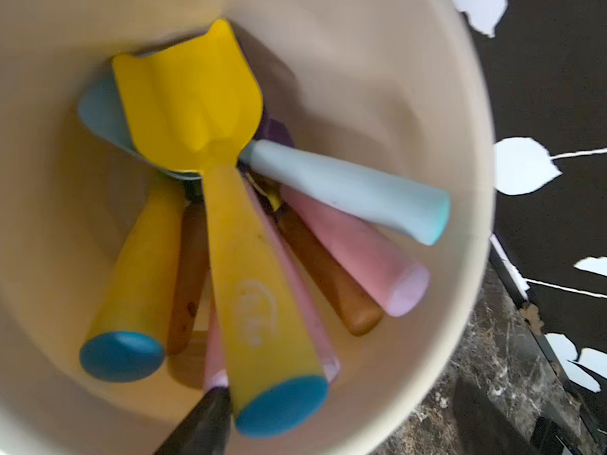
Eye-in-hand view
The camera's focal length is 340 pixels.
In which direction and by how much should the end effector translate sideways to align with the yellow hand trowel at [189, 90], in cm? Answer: Should be 8.2 centimetres to the left.
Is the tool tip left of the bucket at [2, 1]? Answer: No.
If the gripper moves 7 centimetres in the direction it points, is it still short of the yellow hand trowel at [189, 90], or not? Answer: Yes.
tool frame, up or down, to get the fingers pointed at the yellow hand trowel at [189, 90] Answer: The gripper should go up.
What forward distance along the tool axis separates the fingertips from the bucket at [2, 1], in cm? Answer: 4.7 centimetres ahead.
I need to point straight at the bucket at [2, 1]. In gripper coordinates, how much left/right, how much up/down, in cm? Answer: It's 9.4 centimetres to the left and 9.3 centimetres up.
